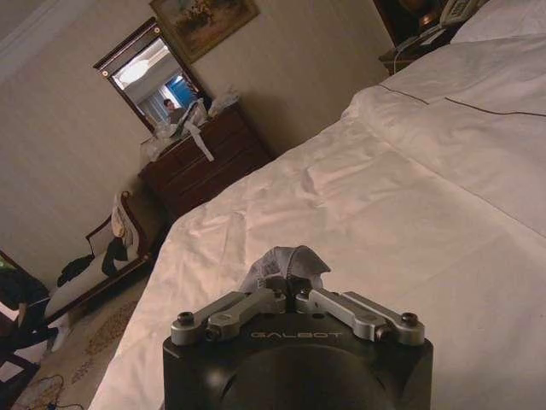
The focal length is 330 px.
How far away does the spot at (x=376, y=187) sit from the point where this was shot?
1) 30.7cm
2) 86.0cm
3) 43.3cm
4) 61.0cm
2
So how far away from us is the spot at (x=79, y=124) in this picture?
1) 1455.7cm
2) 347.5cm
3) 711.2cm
2
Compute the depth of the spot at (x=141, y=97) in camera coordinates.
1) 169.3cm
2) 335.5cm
2
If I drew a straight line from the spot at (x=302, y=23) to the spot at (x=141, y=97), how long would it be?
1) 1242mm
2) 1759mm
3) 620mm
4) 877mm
2
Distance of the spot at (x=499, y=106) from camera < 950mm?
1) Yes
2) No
1
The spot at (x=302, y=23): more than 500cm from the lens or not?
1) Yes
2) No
2
